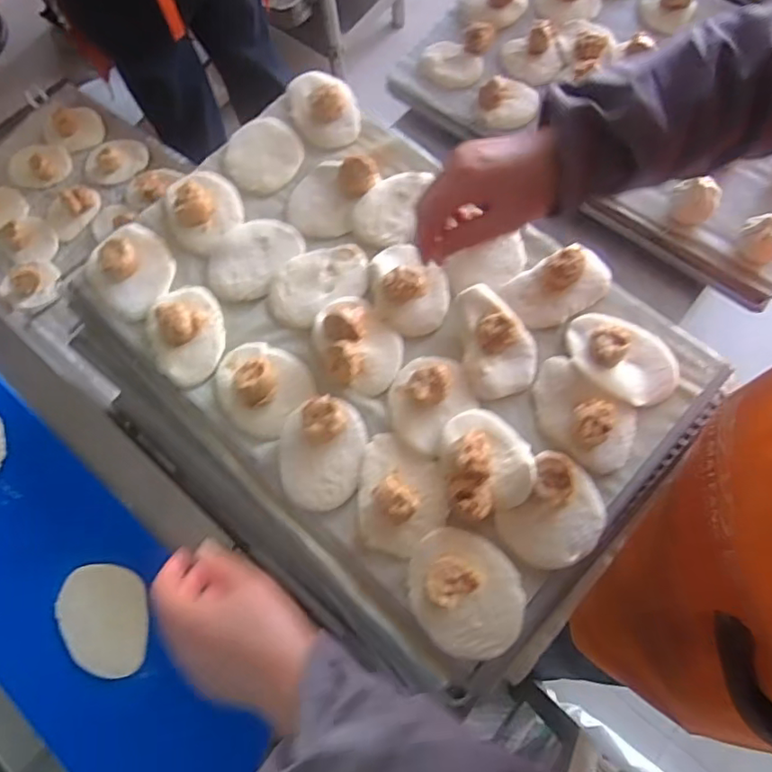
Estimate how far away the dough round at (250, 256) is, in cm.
60.9
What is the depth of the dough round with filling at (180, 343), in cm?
57.3
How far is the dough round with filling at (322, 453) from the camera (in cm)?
52.1
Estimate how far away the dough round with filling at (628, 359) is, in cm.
53.8
